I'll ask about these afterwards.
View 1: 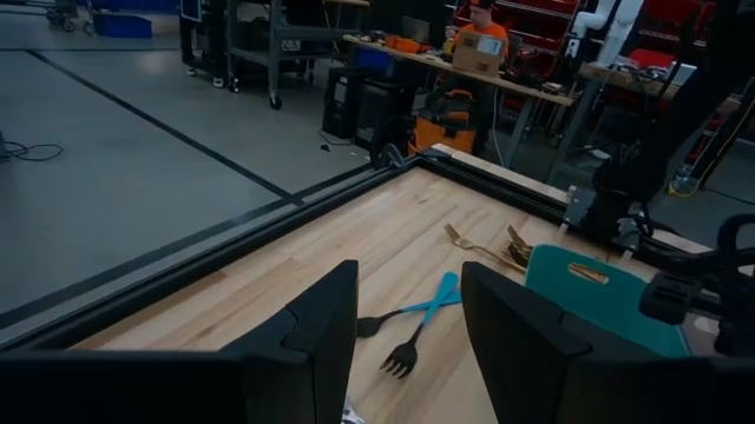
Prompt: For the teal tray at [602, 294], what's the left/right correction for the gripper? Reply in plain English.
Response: About 26 centimetres right.

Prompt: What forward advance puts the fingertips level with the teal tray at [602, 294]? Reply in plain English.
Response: 30 centimetres forward.

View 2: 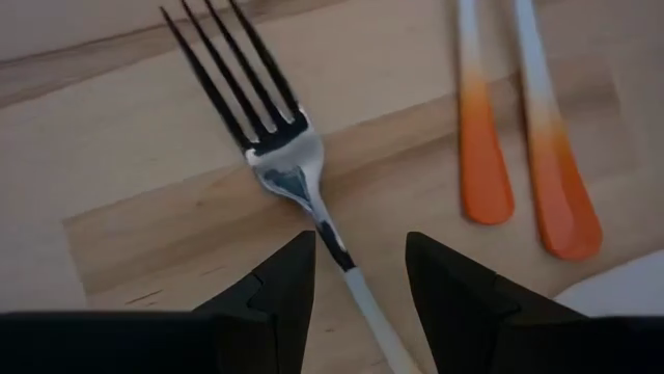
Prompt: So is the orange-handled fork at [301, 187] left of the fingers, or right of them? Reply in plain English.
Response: Left, as far as I can tell.

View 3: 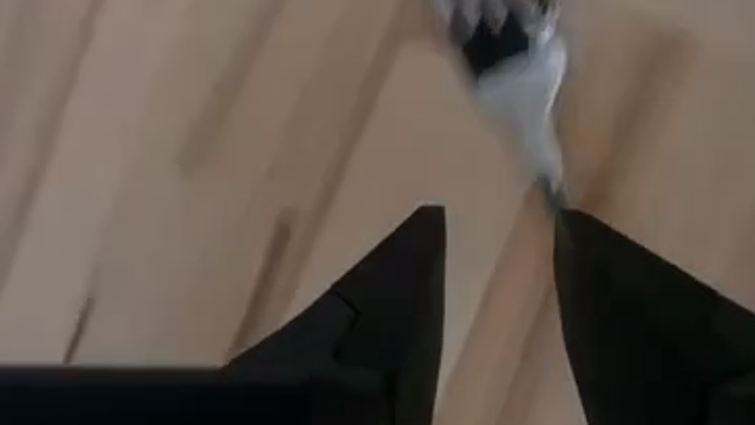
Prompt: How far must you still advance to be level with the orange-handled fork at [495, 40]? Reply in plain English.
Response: About 6 centimetres along the axis.

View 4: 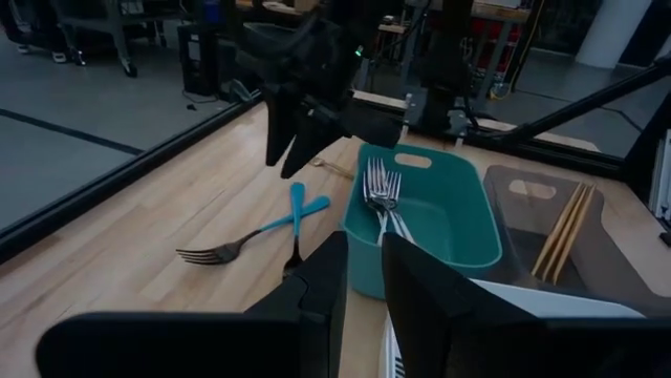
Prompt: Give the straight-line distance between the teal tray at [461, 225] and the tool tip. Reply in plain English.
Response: 33 centimetres from the fingertips.

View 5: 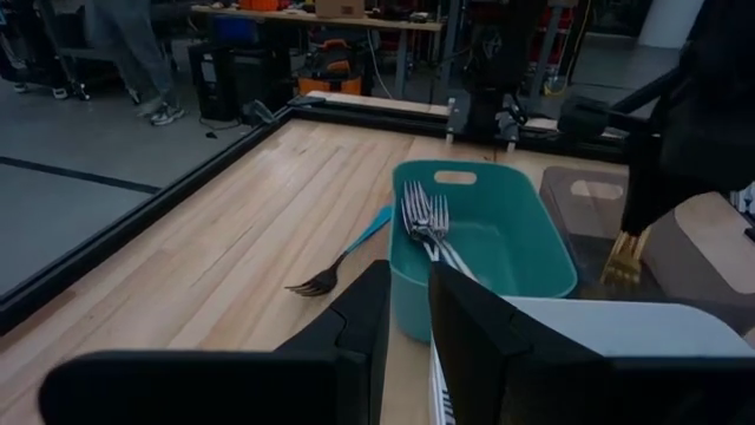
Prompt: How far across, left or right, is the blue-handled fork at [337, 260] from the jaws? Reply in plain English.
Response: 6 centimetres left, more or less.

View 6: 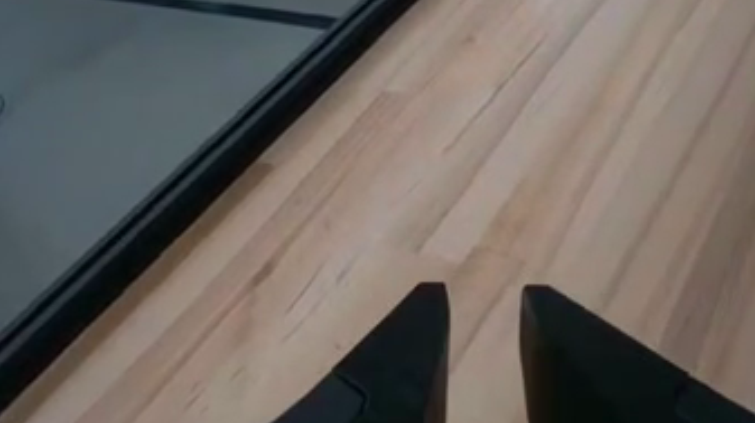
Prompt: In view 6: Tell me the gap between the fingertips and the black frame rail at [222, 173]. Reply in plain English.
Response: The fingertips are 32 centimetres from the black frame rail at [222, 173].

